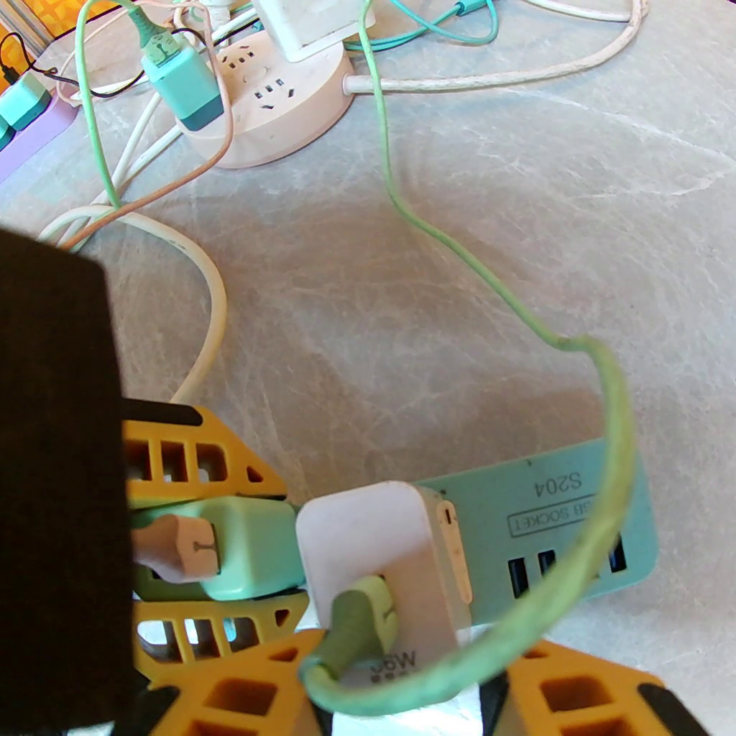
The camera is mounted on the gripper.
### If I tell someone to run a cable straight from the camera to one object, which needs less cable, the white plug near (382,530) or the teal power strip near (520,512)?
the white plug

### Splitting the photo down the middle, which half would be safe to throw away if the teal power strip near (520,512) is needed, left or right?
left

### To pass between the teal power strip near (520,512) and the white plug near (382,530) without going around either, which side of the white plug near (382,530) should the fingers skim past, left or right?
right

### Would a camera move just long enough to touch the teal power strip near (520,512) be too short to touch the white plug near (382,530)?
no

